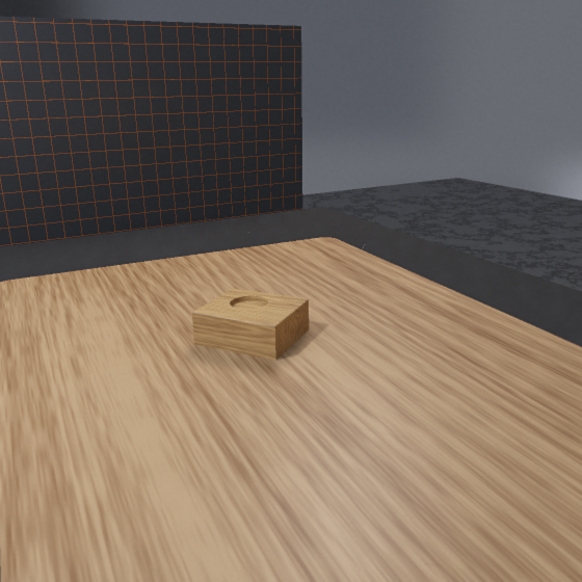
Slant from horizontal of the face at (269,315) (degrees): 0°
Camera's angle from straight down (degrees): 70°
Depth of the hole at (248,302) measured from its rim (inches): 0.2 inches
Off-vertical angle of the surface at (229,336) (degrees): 0°
